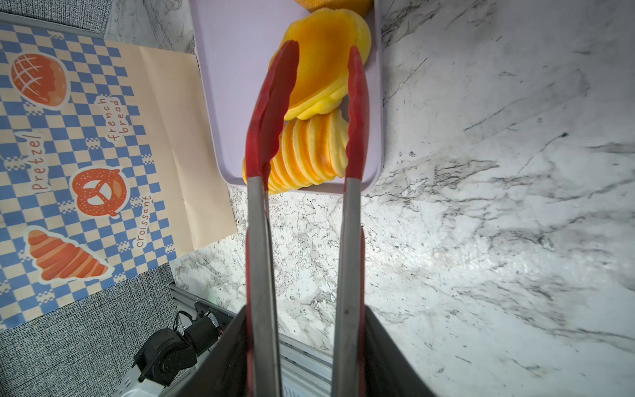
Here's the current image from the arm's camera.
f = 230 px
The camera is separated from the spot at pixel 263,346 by 73 mm.
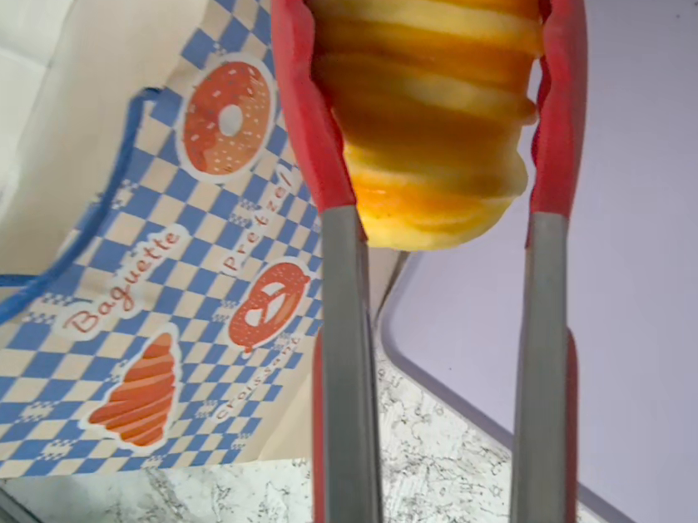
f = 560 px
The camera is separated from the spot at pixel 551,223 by 88 mm.
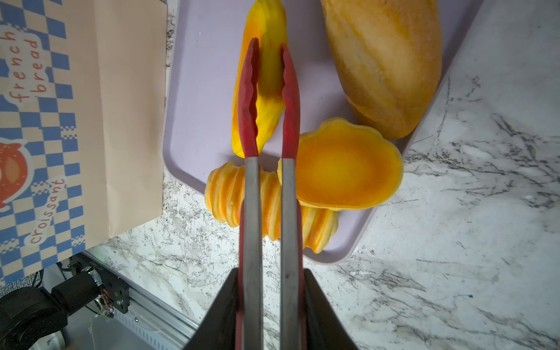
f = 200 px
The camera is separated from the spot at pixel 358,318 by 223 mm.
